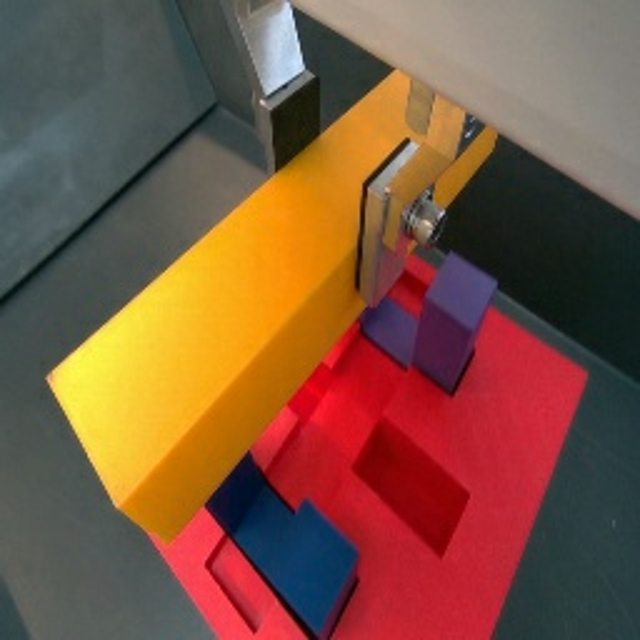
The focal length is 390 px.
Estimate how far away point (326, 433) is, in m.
0.258
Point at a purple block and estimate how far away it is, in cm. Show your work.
Pixel: (453, 311)
Endpoints: (424, 312), (478, 332)
Size in pixels = √((478 - 424)² + (332 - 312)²) = 58 px
Physical size ≈ 3.1 cm
Depth = focal length × physical size / size in pixels = 390 × 3.1 / 58 = 20.8 cm
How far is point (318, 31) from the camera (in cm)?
34.7
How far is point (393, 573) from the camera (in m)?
0.211
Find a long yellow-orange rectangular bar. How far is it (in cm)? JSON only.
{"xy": [173, 391], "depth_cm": 9.7}
